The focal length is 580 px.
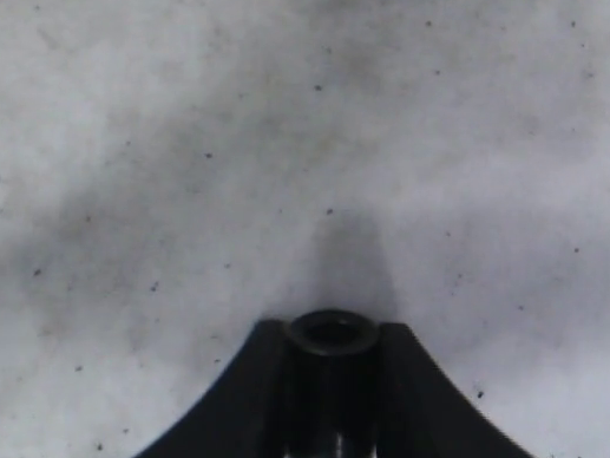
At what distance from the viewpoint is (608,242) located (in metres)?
0.127

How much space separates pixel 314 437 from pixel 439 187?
2.13 inches

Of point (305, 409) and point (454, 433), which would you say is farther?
point (305, 409)

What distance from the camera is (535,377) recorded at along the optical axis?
0.449ft

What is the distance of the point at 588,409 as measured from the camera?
0.463 feet

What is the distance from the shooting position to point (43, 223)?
0.371 feet

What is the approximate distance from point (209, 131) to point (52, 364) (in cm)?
5.8

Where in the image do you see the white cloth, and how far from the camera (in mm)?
(297, 117), 111 mm

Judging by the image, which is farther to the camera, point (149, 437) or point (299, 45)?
point (149, 437)

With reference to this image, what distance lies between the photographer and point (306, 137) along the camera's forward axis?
4.44 inches

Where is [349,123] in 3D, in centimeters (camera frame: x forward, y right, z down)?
(11.3, 0.9, -2.1)

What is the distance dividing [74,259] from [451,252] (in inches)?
3.01

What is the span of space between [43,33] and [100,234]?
38 millimetres

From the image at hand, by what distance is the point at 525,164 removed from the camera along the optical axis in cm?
12.0

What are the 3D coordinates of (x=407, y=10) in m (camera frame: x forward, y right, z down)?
(0.107, 0.019, -0.041)

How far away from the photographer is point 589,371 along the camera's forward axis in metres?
0.138

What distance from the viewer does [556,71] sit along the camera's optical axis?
11.4cm
